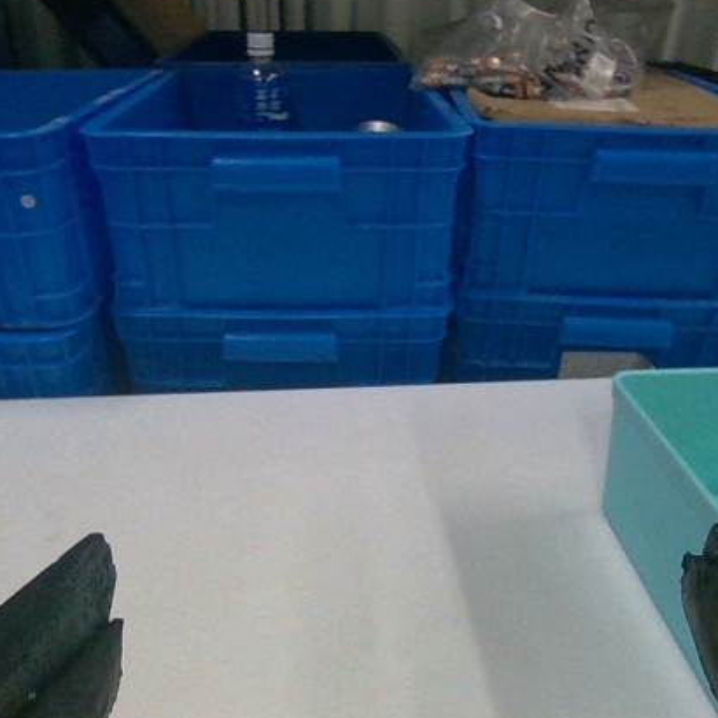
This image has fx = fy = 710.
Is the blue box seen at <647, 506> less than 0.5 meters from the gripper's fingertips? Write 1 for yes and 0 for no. 1
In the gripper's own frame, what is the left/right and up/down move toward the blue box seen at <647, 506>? right 0.164 meters; down 0.197 meters
